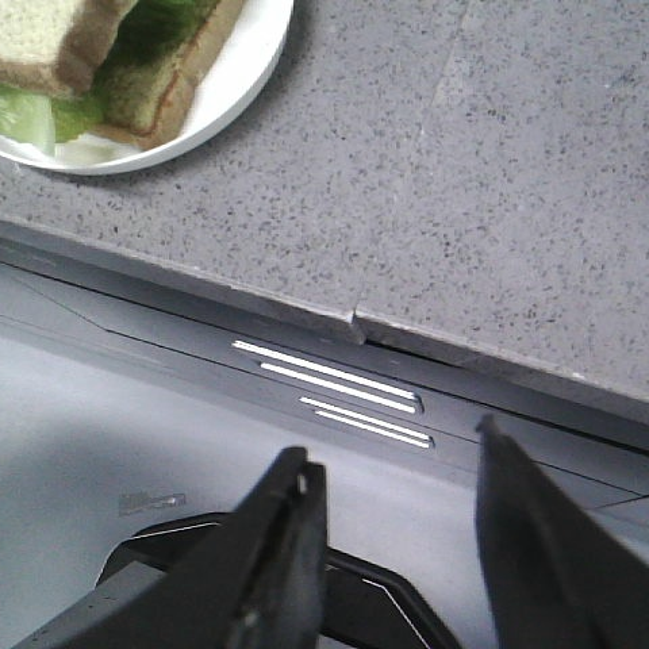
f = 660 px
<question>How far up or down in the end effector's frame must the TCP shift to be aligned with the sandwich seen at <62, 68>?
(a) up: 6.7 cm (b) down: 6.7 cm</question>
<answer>(a) up: 6.7 cm</answer>
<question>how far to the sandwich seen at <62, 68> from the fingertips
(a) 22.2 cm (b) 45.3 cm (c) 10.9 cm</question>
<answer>(a) 22.2 cm</answer>
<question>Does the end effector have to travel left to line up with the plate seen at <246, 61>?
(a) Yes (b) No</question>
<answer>(a) Yes</answer>
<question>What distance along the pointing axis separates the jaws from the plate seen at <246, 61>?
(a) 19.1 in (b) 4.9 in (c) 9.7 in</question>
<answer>(c) 9.7 in</answer>
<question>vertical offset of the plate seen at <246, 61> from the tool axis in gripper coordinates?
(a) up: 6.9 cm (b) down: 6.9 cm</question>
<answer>(a) up: 6.9 cm</answer>
